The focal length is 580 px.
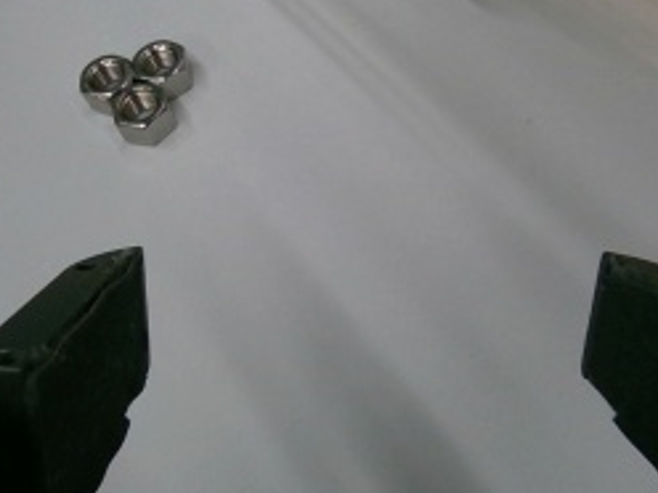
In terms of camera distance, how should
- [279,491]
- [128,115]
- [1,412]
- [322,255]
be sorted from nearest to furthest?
1. [1,412]
2. [279,491]
3. [322,255]
4. [128,115]

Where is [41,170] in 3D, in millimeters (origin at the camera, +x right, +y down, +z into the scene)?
(-114, -30, 222)

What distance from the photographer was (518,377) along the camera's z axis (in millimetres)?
176

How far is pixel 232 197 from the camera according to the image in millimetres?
209

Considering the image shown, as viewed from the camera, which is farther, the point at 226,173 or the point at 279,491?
the point at 226,173

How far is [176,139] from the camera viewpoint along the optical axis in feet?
0.729

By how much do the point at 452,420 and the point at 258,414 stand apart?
58 mm

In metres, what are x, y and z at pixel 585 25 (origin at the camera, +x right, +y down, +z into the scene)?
(0.100, -0.087, 0.227)

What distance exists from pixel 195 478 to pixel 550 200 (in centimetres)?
14.6

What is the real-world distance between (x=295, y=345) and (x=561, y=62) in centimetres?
14.7

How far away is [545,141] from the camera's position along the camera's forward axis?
208 mm

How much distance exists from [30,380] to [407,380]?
0.131 m

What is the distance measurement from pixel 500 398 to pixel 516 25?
14.7 centimetres

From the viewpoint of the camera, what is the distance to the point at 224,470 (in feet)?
0.565

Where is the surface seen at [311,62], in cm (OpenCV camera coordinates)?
(-0.7, -7.5, 23.1)

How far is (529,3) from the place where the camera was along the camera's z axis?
234 mm

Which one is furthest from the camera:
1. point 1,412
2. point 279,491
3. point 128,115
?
point 128,115

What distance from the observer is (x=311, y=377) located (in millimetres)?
181

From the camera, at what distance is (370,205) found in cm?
20.3

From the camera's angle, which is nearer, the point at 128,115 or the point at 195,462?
the point at 195,462

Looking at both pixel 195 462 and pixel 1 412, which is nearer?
pixel 1 412

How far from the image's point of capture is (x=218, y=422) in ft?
0.582

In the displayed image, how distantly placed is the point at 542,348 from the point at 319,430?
7.2 cm
